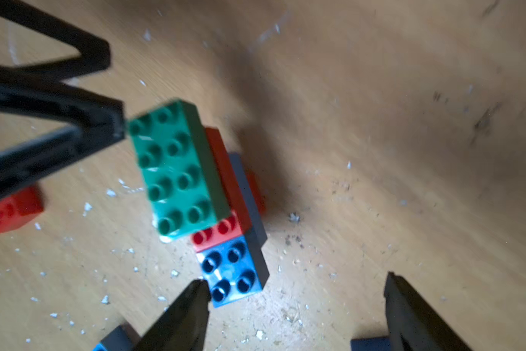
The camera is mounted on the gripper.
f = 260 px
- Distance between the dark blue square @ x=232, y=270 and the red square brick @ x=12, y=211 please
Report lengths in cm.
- 21.4 cm
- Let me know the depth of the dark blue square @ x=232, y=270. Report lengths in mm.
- 146 mm
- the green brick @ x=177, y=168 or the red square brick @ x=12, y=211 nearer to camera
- the green brick
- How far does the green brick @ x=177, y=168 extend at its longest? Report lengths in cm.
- 6.1 cm
